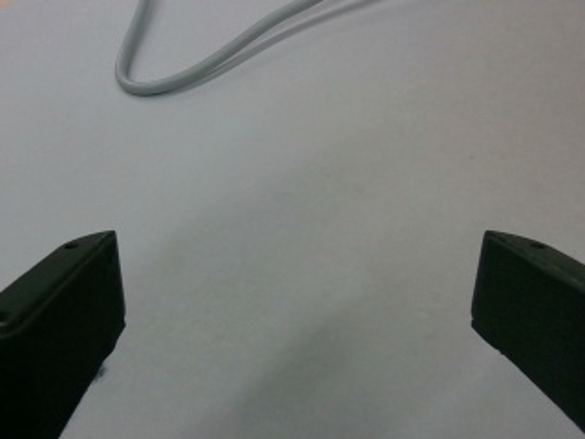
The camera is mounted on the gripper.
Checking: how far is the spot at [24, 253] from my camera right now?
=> ~0.192m
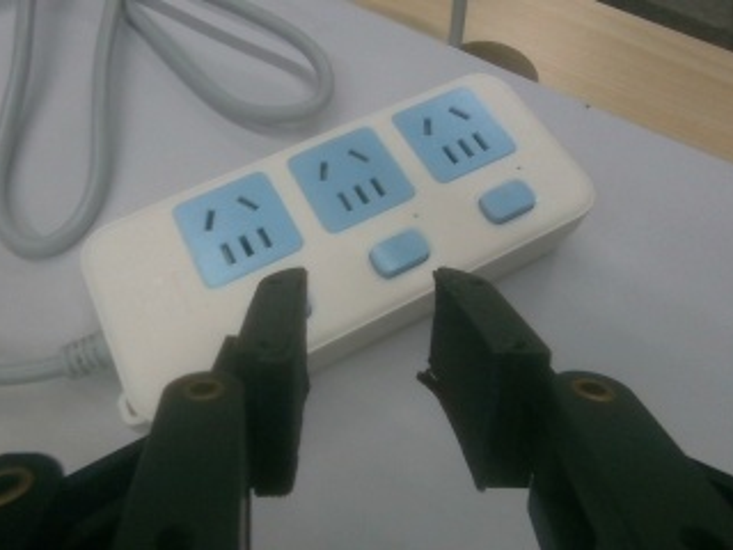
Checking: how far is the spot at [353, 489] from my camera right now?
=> ~0.159m
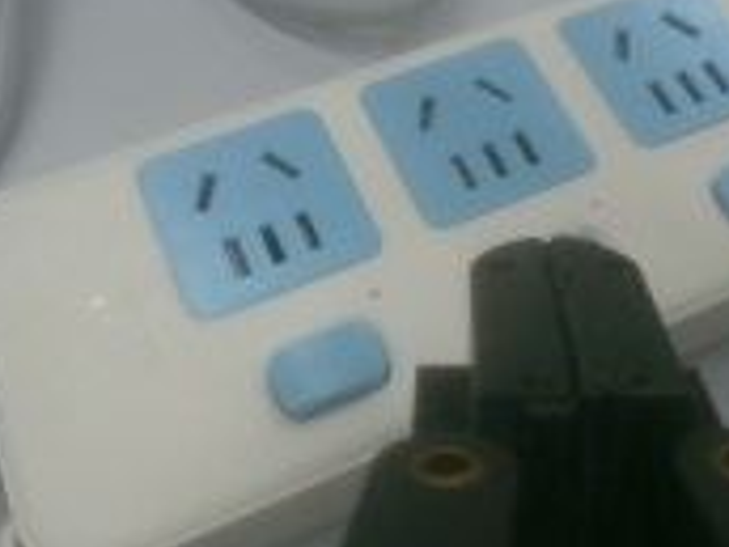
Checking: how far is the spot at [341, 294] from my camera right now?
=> ~0.153m
